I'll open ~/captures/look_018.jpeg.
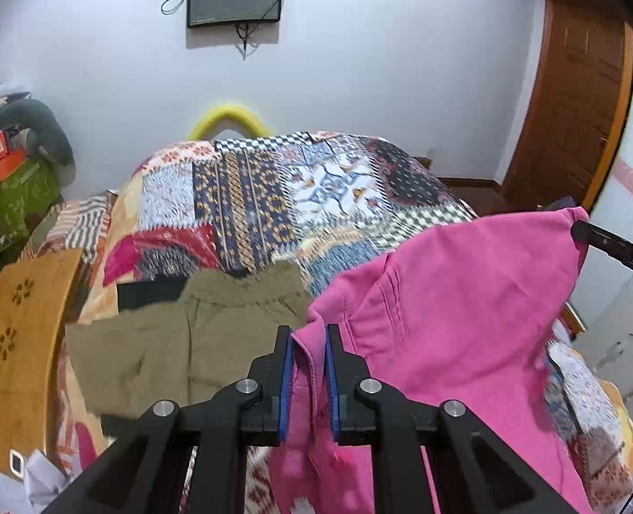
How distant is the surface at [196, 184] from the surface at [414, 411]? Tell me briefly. I get 0.542 m.
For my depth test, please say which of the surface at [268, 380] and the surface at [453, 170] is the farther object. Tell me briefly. The surface at [453, 170], by depth.
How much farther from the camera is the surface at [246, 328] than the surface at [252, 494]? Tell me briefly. By about 0.146 m.
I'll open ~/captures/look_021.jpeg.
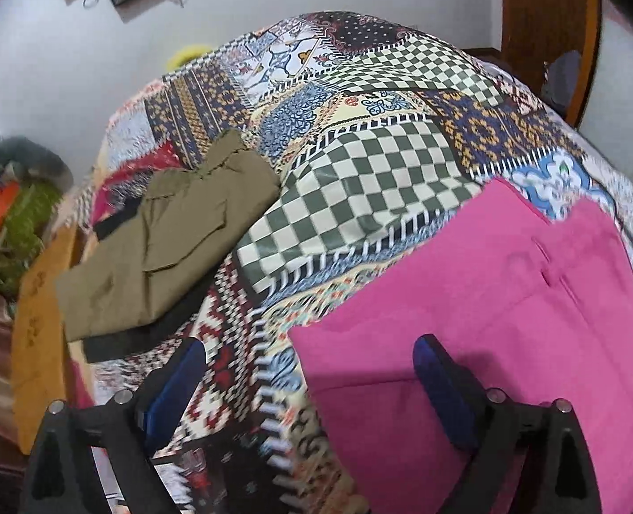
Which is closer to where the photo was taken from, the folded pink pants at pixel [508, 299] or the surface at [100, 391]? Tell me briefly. The folded pink pants at pixel [508, 299] are in front.
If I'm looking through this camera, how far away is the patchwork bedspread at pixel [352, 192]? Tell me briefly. Maybe 0.184 m.
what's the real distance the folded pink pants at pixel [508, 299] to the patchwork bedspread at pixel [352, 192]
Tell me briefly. About 0.121 m apart.
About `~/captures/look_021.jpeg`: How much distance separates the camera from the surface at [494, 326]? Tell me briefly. It's about 0.104 m away.
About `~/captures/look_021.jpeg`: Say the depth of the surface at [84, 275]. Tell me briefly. I'd say 0.276 m.
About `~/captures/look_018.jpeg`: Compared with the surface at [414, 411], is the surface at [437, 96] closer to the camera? No
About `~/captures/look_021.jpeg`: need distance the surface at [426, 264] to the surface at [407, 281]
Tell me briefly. Just about 0.015 m.
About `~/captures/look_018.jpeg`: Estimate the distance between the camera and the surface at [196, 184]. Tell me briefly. It's about 0.496 m away.
